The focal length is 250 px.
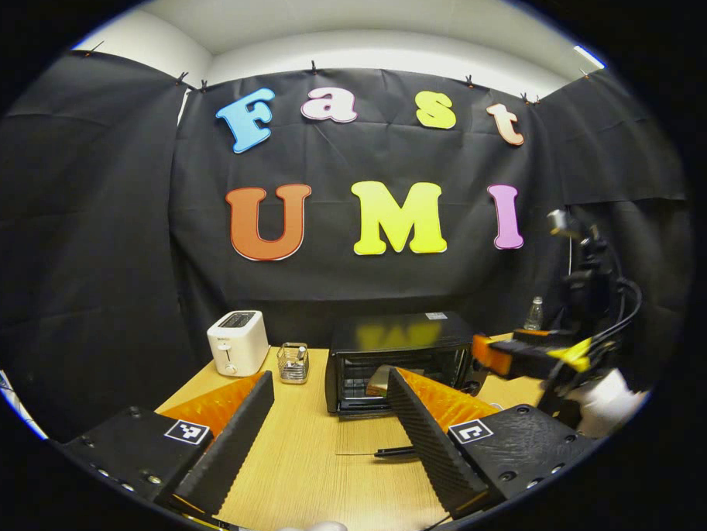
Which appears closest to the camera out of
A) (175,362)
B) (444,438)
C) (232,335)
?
(444,438)

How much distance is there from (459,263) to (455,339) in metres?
0.441

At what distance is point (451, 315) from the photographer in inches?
21.45

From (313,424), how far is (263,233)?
2.081 ft

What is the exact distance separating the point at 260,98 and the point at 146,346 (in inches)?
43.44

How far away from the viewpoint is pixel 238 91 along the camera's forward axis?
67.6cm

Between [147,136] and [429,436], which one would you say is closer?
[429,436]

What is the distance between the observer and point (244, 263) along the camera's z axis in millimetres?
746

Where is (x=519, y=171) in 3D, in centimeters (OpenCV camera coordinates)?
(68.2, -42.8, 76.7)

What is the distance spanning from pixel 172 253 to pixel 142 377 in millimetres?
518

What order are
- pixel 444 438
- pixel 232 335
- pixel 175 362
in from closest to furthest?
pixel 444 438
pixel 232 335
pixel 175 362

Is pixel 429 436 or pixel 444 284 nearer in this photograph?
pixel 429 436

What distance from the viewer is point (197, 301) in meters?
0.748

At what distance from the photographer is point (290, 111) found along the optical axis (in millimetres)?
719

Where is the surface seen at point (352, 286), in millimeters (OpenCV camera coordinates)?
(-2, 74, 761)

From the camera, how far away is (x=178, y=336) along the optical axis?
681 mm

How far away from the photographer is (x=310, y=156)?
748mm

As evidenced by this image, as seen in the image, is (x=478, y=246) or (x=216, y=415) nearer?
(x=216, y=415)

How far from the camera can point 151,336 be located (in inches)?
22.48

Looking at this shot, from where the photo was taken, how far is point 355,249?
0.770 metres

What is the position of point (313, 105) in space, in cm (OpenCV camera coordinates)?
(-13.4, -67.6, 72.5)

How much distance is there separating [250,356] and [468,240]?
30.58 inches

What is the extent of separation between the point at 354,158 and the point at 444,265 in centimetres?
50.4
